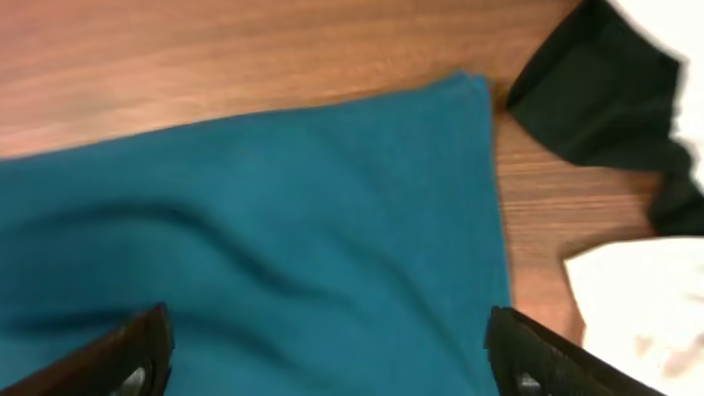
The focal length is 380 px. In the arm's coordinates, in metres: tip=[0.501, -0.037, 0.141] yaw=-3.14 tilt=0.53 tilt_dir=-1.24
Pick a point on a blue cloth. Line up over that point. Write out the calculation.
Blue cloth: pixel (300, 222)
Going straight down, the gripper lands at: (381, 254)
Offset right in the image ≈ -0.055 m
Offset up in the image ≈ 0.020 m
Image right, in the arm's axes = (cos(yaw), sin(yaw)) = (cos(-3.14), sin(-3.14)) = (-1.000, -0.002)
Image up, in the arm's axes = (-sin(yaw), cos(yaw)) = (0.002, -1.000)
Move = offset right × image right + offset up × image up = -0.055 × (-1.000, -0.002) + 0.020 × (0.002, -1.000) = (0.055, -0.020) m
Goal = tip + move = (0.501, -0.037) + (0.055, -0.020) = (0.556, -0.057) m
Distance to move = √(0.055² + (-0.020)²) = 0.059 m
Lined up before moving (within 0.02 m)? 0.059 ≥ 0.02, so no
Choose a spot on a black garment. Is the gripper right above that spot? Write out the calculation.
Black garment: pixel (592, 93)
Going straight down, the gripper lands at: (381, 254)
Offset right in the image ≈ 0.120 m
Offset up in the image ≈ 0.095 m
Image right, in the arm's axes = (cos(yaw), sin(yaw)) = (cos(-3.14), sin(-3.14)) = (-1.000, -0.002)
Image up, in the arm's axes = (-sin(yaw), cos(yaw)) = (0.002, -1.000)
Move = offset right × image right + offset up × image up = 0.120 × (-1.000, -0.002) + 0.095 × (0.002, -1.000) = (-0.120, -0.095) m
Goal = tip + move = (0.501, -0.037) + (-0.120, -0.095) = (0.381, -0.132) m
Distance to move = √((-0.120)² + (-0.095)²) = 0.153 m
Lined up (within 0.02 m)? 0.153 ≥ 0.02, so no
